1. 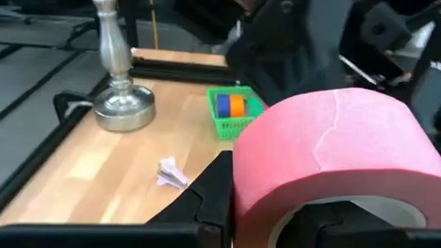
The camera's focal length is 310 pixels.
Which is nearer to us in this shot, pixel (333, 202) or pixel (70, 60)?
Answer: Pixel (333, 202)
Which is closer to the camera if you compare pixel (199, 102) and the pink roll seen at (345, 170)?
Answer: The pink roll seen at (345, 170)
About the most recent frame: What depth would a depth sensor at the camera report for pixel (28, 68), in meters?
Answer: About 2.658 m
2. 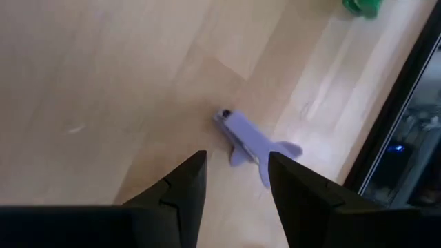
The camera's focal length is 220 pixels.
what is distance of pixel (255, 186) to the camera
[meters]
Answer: About 0.187 m
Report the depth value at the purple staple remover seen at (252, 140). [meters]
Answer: About 0.130 m
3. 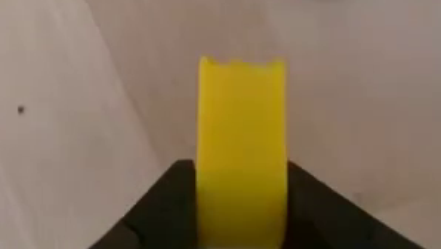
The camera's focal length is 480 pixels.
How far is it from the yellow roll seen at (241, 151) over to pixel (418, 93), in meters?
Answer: About 0.066 m
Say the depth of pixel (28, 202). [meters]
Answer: About 0.149 m
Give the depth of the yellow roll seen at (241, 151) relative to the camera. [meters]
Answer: About 0.090 m
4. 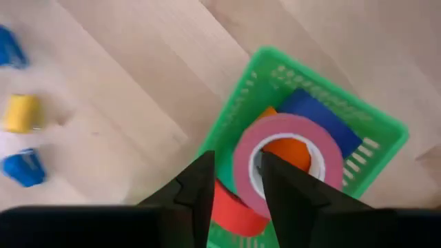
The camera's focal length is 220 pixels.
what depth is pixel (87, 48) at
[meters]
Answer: About 0.207 m
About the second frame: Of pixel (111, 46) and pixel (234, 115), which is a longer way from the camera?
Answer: Pixel (234, 115)
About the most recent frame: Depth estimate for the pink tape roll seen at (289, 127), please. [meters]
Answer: About 0.126 m
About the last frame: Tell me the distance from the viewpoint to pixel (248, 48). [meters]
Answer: About 0.192 m
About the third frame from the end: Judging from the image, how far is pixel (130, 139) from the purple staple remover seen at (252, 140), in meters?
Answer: About 0.066 m
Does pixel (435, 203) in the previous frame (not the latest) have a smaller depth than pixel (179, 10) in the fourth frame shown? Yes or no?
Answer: Yes
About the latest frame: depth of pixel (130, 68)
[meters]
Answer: About 0.207 m
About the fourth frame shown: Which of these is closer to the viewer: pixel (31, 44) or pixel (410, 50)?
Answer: Pixel (410, 50)
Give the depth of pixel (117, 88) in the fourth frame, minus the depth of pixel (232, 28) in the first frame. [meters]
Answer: 0.047 m
